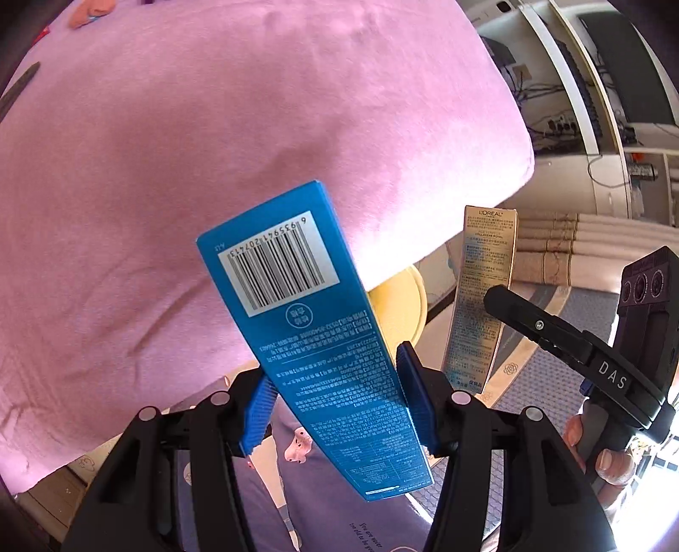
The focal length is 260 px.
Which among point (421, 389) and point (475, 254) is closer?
point (421, 389)

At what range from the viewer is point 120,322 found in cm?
16.4

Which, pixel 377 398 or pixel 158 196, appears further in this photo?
pixel 158 196

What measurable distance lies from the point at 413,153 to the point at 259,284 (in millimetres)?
239

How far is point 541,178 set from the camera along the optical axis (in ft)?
2.537

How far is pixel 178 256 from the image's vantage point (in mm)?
183

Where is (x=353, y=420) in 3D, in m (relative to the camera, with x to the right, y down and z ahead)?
(0.006, 0.058, 0.100)

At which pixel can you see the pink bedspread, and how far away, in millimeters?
(170, 170), 170 millimeters

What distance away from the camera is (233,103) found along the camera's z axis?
0.587 ft

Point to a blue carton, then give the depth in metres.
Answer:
[310, 323], 0.088 metres

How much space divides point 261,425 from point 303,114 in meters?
0.241

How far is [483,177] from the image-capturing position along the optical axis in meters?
0.302

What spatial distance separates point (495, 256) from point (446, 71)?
30.5cm

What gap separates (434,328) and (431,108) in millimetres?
769

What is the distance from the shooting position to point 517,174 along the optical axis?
361 mm

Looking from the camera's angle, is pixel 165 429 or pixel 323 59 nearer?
pixel 165 429

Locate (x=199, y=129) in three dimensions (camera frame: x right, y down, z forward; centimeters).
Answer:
(-12.1, -13.3, 17.3)

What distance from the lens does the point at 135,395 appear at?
174mm

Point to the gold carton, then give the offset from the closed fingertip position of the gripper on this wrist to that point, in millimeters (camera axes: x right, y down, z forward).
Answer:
(484,297), offset (88, -26, 11)

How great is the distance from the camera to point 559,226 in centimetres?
69.0
